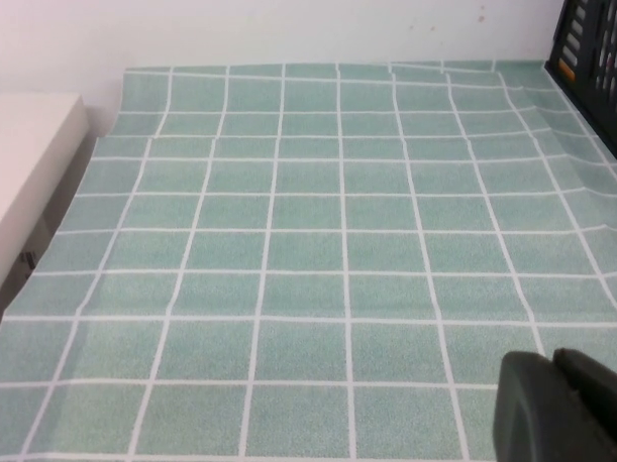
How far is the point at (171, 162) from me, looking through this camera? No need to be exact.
Depth: 43 centimeters.

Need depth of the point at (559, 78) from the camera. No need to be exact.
I'd say 51 centimeters.

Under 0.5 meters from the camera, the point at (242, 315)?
yes

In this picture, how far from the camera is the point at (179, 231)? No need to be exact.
Looks like 37 centimeters.

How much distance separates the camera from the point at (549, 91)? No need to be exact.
The point at (549, 91) sits about 50 centimeters away.

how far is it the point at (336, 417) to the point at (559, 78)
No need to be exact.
Around 38 centimeters.

